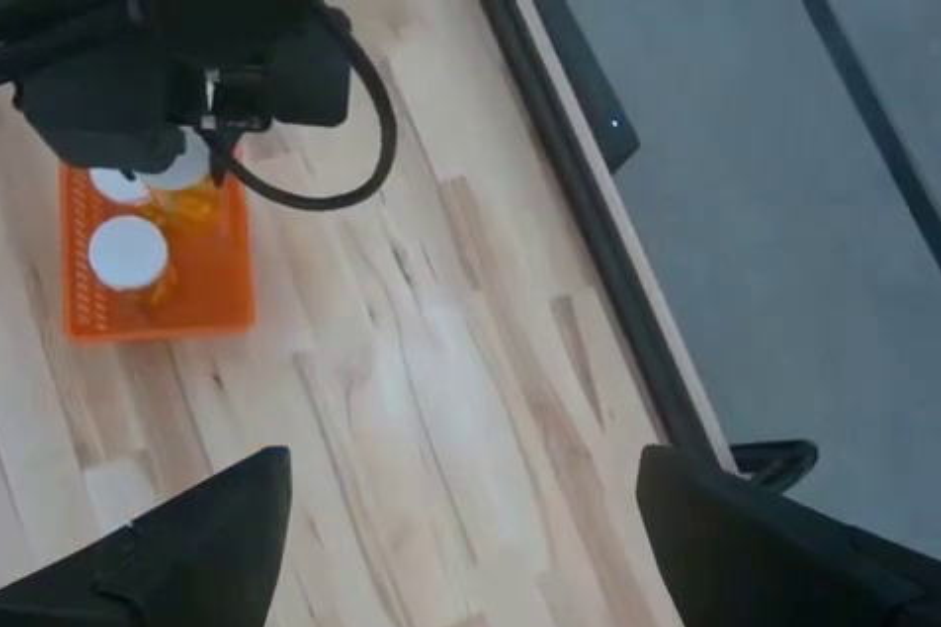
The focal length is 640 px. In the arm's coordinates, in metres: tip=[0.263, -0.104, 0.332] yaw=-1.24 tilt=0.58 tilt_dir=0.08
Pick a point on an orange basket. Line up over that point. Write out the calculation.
Orange basket: at (93, 317)
Where the gripper would land: (342, 483)
Offset right in the image ≈ -0.164 m
Offset up in the image ≈ 0.104 m
Image right, in the arm's axes = (cos(yaw), sin(yaw)) = (cos(-1.24), sin(-1.24)) = (0.325, -0.946)
Image up, in the arm's axes = (-sin(yaw), cos(yaw)) = (0.946, 0.325)
Move = offset right * image right + offset up * image up = -0.164 * (0.325, -0.946) + 0.104 * (0.946, 0.325) = (0.045, 0.189) m
Goal = tip + move = (0.263, -0.104) + (0.045, 0.189) = (0.308, 0.085) m
Distance to move = sqrt(0.045^2 + 0.189^2) = 0.194 m
Lined up before moving (within 0.02 m)? 0.194 >= 0.02, so no
